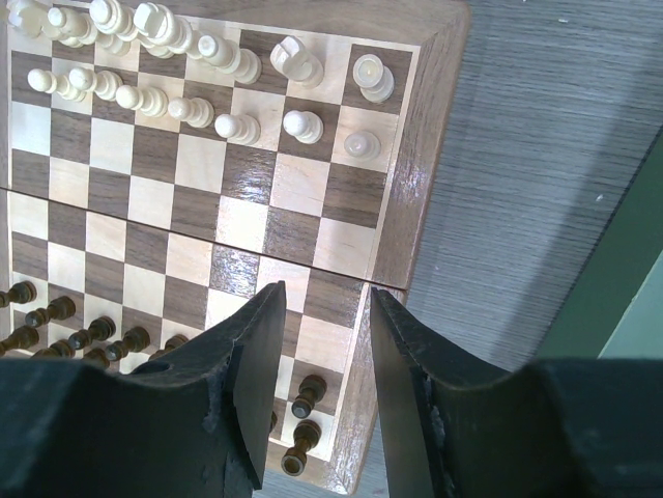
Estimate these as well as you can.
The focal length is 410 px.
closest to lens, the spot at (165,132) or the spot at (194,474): The spot at (194,474).
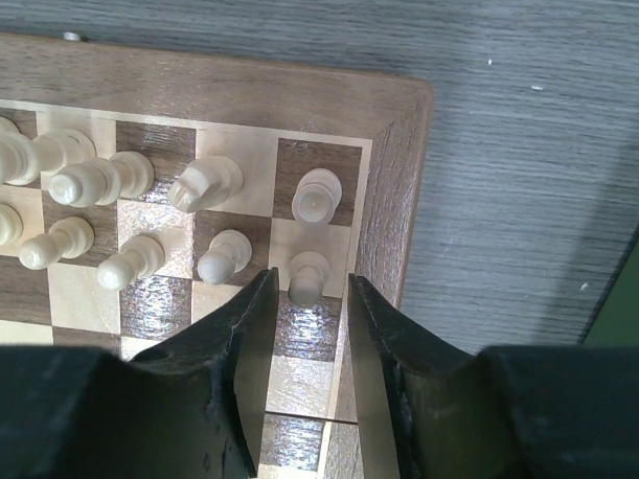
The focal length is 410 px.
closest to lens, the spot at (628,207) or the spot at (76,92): The spot at (76,92).
